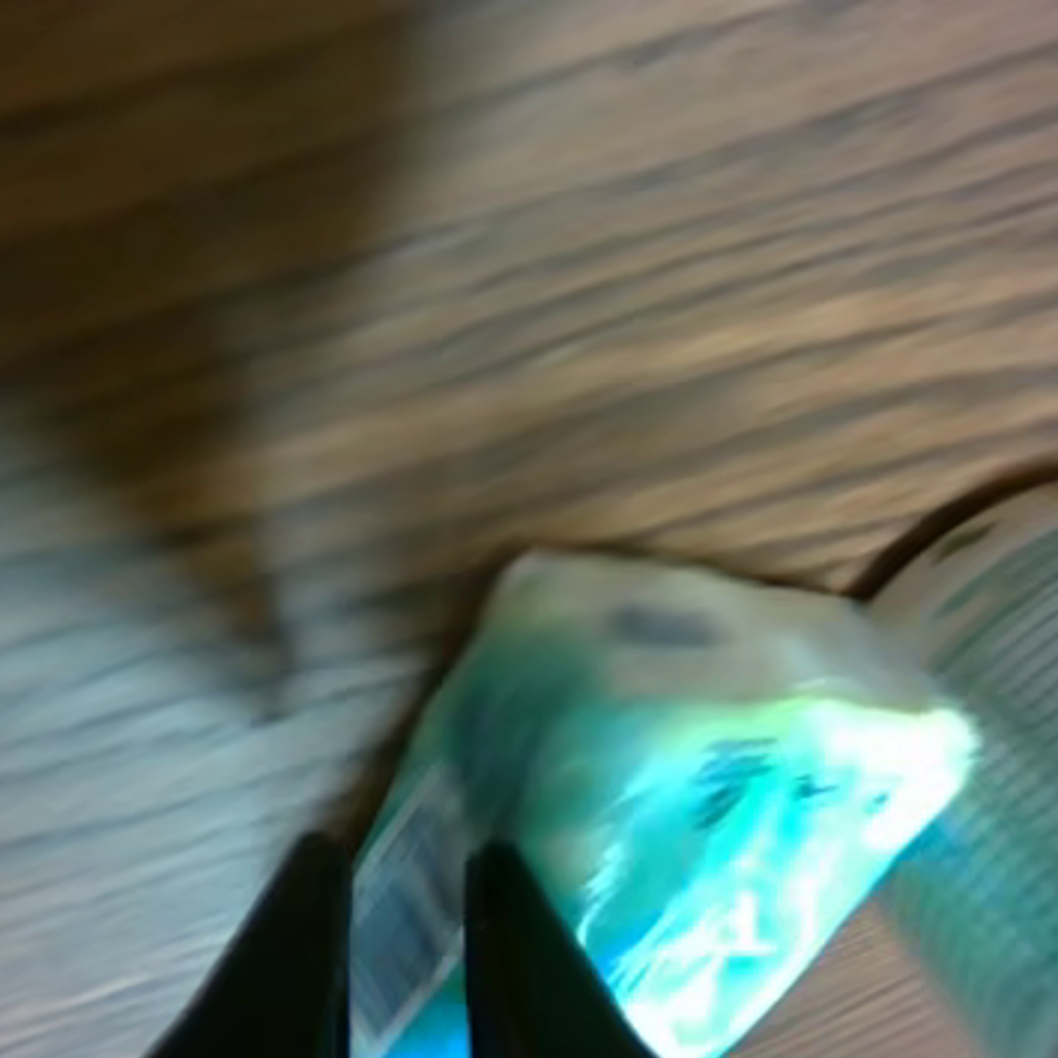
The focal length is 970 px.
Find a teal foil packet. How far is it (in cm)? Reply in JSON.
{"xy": [685, 730], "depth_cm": 9.1}
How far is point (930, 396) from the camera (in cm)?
11.0
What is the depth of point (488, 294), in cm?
8.5
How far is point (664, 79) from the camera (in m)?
0.08
